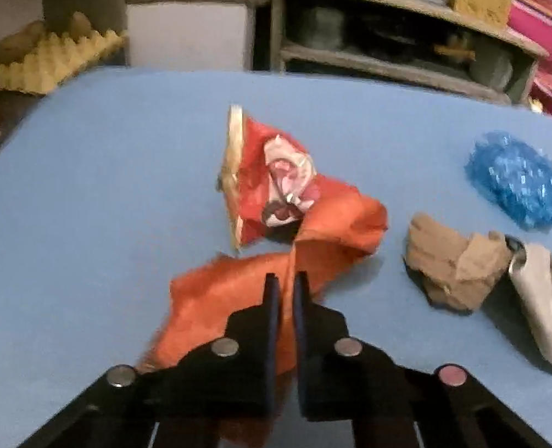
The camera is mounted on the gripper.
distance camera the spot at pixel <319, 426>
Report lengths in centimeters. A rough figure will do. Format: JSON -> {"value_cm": 13}
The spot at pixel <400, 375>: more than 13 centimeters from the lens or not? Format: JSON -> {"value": false}
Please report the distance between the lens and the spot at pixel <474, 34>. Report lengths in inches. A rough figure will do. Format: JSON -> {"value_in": 30}
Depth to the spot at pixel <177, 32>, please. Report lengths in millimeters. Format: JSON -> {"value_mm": 677}
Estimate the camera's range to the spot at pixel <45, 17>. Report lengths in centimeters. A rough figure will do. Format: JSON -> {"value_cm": 61}
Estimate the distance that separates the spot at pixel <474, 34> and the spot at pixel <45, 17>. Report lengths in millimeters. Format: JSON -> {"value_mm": 1218}
